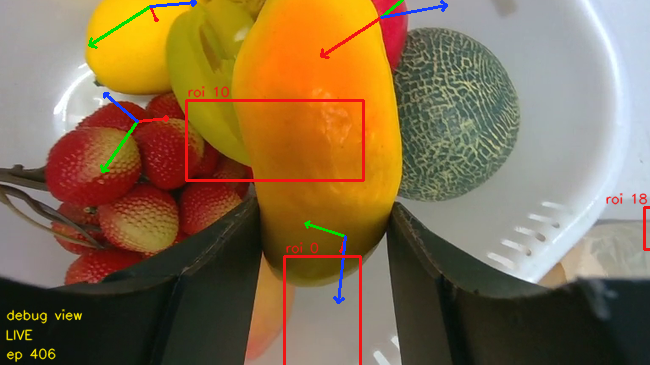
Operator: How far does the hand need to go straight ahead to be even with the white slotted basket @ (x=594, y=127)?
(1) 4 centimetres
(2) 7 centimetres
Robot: 2
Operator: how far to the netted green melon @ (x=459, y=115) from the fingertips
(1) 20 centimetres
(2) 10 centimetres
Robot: 2
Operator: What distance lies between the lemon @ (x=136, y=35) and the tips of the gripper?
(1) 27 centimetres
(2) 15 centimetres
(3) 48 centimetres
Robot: 2
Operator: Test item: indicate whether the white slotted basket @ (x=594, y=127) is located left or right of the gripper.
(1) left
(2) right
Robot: 2
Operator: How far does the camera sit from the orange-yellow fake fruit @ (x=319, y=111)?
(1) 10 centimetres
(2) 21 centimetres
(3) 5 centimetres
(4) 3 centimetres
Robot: 1
